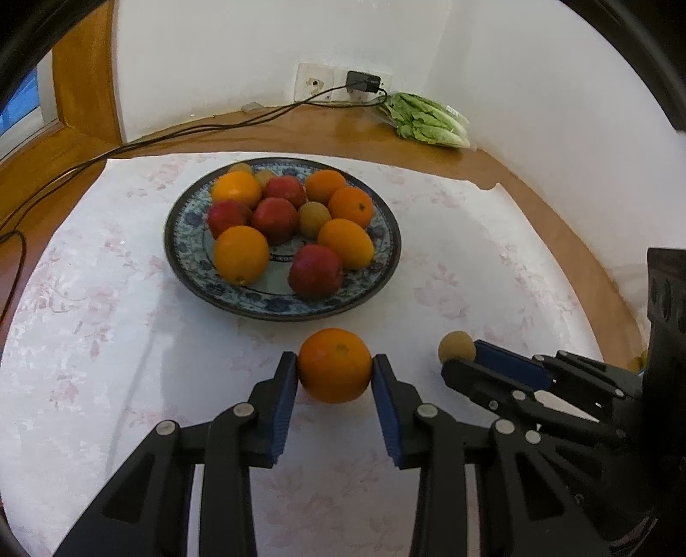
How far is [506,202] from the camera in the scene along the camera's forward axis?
0.325m

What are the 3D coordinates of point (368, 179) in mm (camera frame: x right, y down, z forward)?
(40, -127, 274)

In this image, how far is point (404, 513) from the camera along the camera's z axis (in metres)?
0.102

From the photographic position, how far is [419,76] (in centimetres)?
51.5

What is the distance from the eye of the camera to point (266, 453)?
6.5 cm

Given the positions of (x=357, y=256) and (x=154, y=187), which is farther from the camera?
(x=154, y=187)

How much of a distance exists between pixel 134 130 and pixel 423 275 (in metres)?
0.468

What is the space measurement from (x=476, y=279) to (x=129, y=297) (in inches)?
10.89

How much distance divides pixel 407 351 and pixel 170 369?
0.470 ft

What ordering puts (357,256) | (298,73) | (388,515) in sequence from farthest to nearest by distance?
(298,73) → (357,256) → (388,515)

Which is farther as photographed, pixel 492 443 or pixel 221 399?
pixel 221 399

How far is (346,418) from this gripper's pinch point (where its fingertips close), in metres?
0.033

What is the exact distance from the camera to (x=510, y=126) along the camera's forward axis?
1.448 ft

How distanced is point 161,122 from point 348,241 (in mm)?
407

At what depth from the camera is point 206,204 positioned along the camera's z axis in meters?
0.188

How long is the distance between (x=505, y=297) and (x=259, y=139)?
35.4 cm

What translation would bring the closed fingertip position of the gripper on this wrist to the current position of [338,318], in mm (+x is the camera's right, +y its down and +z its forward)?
(4, -19, 35)

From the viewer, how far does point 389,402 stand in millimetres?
85

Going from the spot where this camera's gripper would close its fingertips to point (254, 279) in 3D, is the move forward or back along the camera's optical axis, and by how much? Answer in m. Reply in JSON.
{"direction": "forward", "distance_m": 0.020}

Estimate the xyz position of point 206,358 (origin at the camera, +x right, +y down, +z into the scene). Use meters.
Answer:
(-0.070, 0.036, 0.132)

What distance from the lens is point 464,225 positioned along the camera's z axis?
0.260m

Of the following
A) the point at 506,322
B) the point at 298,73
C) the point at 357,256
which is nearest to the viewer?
the point at 357,256

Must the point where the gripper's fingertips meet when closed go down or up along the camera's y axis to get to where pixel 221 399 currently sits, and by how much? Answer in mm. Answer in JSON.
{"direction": "down", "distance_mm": 21}

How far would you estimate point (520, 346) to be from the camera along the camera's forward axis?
18.1cm

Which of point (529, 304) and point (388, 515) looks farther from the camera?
point (529, 304)

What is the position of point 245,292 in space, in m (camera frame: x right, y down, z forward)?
(-0.053, 0.000, 0.154)

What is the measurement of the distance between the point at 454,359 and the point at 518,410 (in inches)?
1.99
